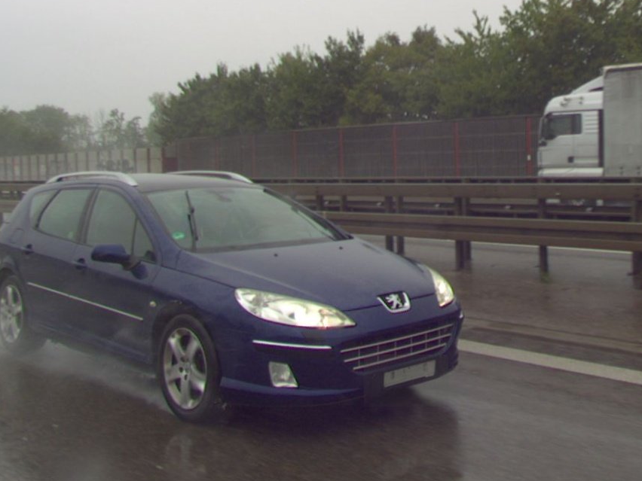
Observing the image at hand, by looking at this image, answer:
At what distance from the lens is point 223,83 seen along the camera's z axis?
47320 millimetres

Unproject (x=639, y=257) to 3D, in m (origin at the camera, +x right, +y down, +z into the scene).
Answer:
(3.51, 0.19, 7.99)

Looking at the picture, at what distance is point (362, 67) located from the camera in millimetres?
43978

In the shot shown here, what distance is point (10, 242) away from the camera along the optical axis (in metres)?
6.61

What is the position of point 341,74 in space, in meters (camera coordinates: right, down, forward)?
(1.17, -9.13, 41.97)

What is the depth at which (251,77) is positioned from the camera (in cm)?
4729

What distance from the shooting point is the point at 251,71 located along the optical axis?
4825cm

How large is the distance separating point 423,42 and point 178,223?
122 ft

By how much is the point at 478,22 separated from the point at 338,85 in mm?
10096

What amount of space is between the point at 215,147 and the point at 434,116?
1597cm

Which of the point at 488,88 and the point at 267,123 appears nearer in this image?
the point at 488,88

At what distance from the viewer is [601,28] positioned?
30168 millimetres

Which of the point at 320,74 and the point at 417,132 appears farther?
the point at 320,74

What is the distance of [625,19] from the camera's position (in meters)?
29.7

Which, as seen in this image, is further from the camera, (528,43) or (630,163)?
(528,43)

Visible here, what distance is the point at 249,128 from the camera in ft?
150

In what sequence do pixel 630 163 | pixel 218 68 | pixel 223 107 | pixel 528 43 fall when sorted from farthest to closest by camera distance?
pixel 218 68 > pixel 223 107 > pixel 528 43 > pixel 630 163

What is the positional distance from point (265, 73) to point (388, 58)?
31.4ft

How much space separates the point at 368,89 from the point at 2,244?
3641 cm

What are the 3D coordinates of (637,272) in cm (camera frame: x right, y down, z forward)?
(387, 40, 887)

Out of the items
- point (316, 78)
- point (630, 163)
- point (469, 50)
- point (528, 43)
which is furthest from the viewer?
point (316, 78)

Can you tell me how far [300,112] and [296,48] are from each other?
4.27 meters

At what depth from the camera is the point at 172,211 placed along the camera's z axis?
7.69m
